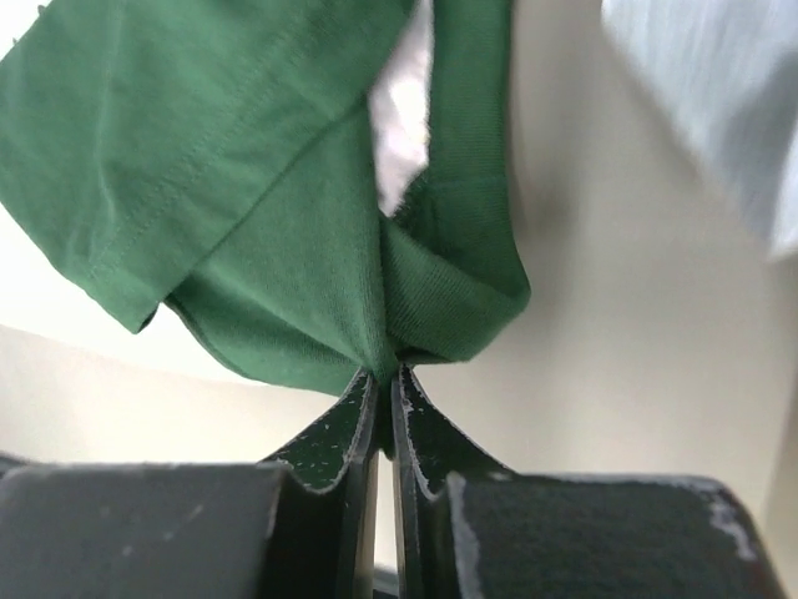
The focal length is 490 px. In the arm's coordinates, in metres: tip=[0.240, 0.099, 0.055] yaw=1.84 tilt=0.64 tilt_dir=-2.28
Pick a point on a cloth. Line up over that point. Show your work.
Cloth: at (187, 149)
Spot straight below the gripper: (438, 316)
Gap right in the image: about -0.078 m
Gap up in the image: about 0.062 m
Image right, in the arm's axes = (cos(yaw), sin(yaw)) = (cos(1.84), sin(1.84)) = (-0.266, 0.964)
Image up, in the arm's axes = (-sin(yaw), cos(yaw)) = (-0.964, -0.266)
Move = gap right * image right + gap up * image up = -0.078 * (-0.266, 0.964) + 0.062 * (-0.964, -0.266) = (-0.039, -0.092) m
Target = tip + move = (0.240, 0.099) + (-0.039, -0.092) = (0.201, 0.007) m
Distance to move = sqrt((-0.039)^2 + (-0.092)^2) = 0.100 m
Lined up already (within 0.02 m)? 0.100 >= 0.02, so no
